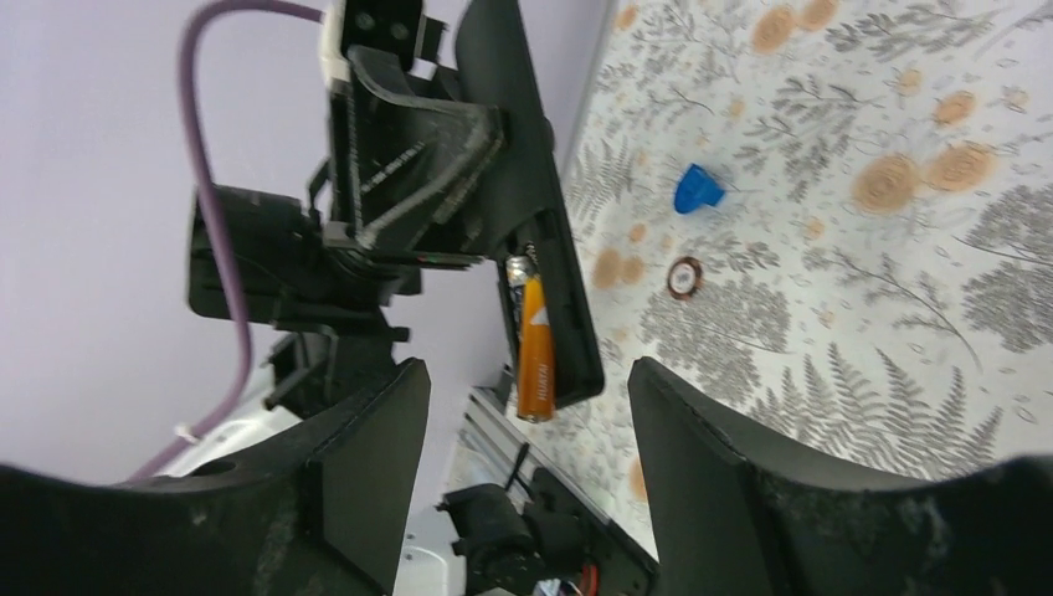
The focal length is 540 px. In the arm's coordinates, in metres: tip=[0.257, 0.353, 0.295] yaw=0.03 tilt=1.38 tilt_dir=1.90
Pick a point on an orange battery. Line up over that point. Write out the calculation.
Orange battery: pixel (535, 338)
Where the gripper would land: (531, 370)
Error right in the image ≈ 0.000 m
Error up in the image ≈ 0.009 m
Image right, in the arm's axes = (cos(yaw), sin(yaw)) = (cos(0.03), sin(0.03)) = (1.000, 0.030)
Image up, in the arm's axes = (-sin(yaw), cos(yaw)) = (-0.030, 1.000)
Move = error right × image right + error up × image up = 0.000 × (1.000, 0.030) + 0.009 × (-0.030, 1.000) = (0.000, 0.009) m
Goal = tip + move = (0.257, 0.353) + (0.000, 0.009) = (0.257, 0.362) m
Length of the move = √(0.000² + 0.009²) = 0.009 m
Lined up before moving (within 0.02 m)? 0.009 < 0.02, so yes
